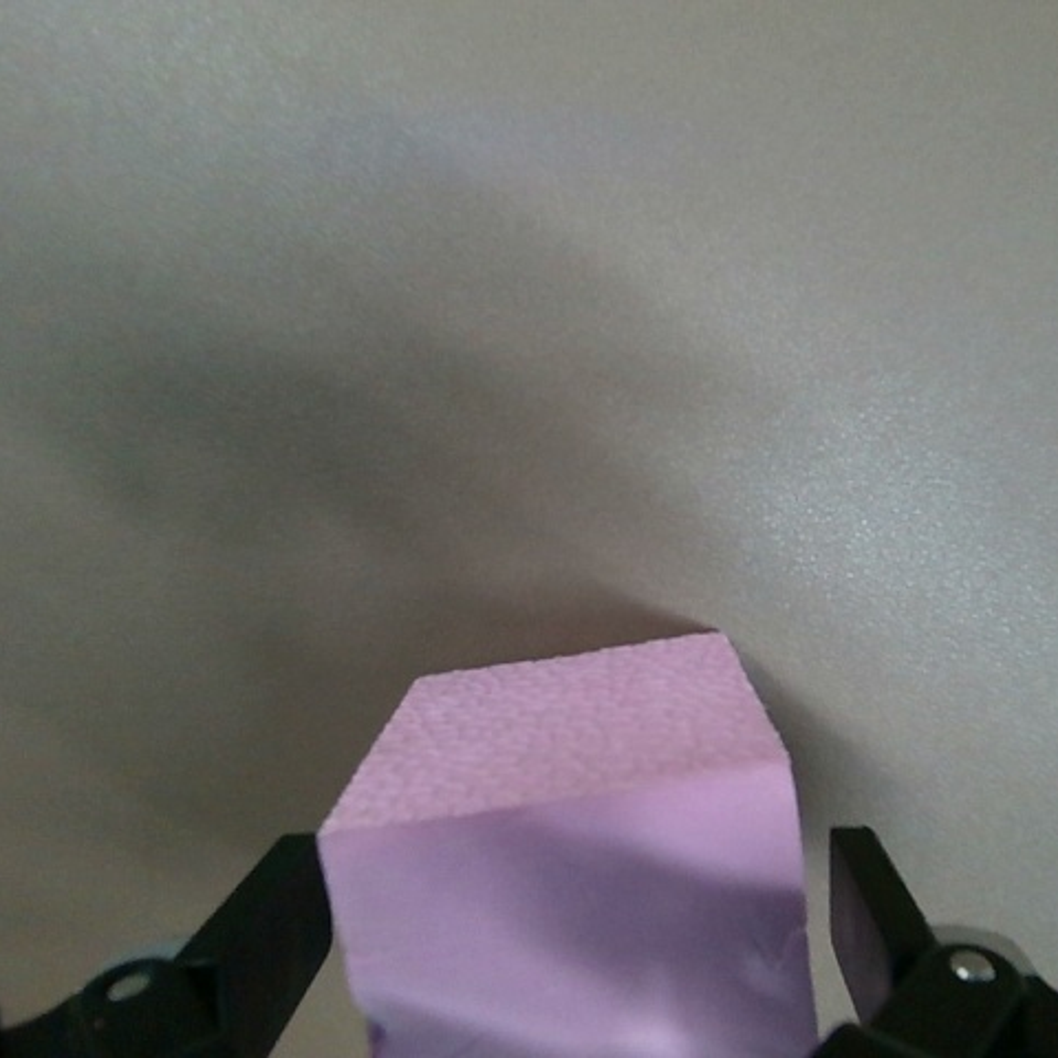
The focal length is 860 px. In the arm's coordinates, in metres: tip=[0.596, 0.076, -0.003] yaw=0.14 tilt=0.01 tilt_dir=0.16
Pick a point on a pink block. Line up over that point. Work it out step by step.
Pink block: at (567, 884)
Spot straight below the gripper: (582, 839)
Gap right in the picture: about 0.002 m
Gap up in the picture: about 0.025 m, after correcting for the viewing angle (in raw pixels, the point is below the landing spot)
Picture right, in the arm's axes = (cos(yaw), sin(yaw)) = (cos(0.14), sin(0.14)) = (0.990, 0.140)
Picture up, in the arm's axes = (-sin(yaw), cos(yaw)) = (-0.140, 0.990)
Move = gap right * picture right + gap up * picture up = 0.002 * (0.990, 0.140) + 0.025 * (-0.140, 0.990) = (-0.002, 0.025) m
Target = tip + move = (0.596, 0.076) + (-0.002, 0.025) = (0.594, 0.101) m
Length of the move = sqrt((-0.002)^2 + 0.025^2) = 0.025 m
Already lined up (within 0.02 m)? 0.025 >= 0.02, so no
